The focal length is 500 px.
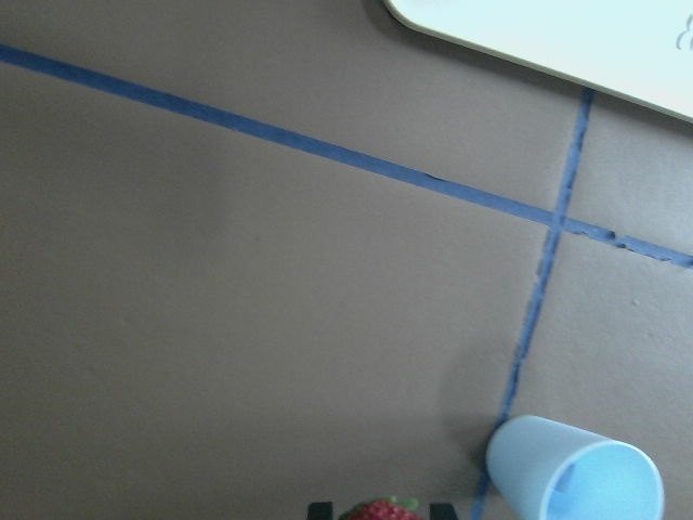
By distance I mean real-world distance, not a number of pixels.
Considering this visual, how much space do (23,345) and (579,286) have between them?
1.189 ft

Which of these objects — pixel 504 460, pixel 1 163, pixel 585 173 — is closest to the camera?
pixel 1 163

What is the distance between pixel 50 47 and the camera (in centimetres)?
28.9

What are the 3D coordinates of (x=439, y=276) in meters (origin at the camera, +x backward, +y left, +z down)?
(-0.340, -0.062, 0.009)

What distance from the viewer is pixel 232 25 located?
31.0cm

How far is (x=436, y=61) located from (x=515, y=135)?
0.246ft

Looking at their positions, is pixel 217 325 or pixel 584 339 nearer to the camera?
pixel 217 325

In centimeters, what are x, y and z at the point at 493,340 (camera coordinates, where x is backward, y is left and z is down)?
(-34.9, -10.1, 5.4)

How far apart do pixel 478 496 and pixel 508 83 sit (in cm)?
28.6

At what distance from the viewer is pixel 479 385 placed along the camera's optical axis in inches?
13.70

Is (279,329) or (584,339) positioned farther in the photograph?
(584,339)

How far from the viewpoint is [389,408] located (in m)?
0.335

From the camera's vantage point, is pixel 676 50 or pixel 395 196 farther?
pixel 676 50

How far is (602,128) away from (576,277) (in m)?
0.110

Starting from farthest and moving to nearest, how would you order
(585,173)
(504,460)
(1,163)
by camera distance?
(585,173)
(504,460)
(1,163)

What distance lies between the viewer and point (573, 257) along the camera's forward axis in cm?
36.1

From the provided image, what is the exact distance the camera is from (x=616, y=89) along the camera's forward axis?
35.4cm

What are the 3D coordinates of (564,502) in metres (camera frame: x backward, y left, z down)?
(-0.335, -0.145, 0.160)

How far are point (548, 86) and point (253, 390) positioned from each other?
28.9cm

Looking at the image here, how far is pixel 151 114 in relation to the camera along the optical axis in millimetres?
301

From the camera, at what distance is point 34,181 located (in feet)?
0.946

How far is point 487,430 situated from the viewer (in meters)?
0.350

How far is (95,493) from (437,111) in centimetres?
32.1
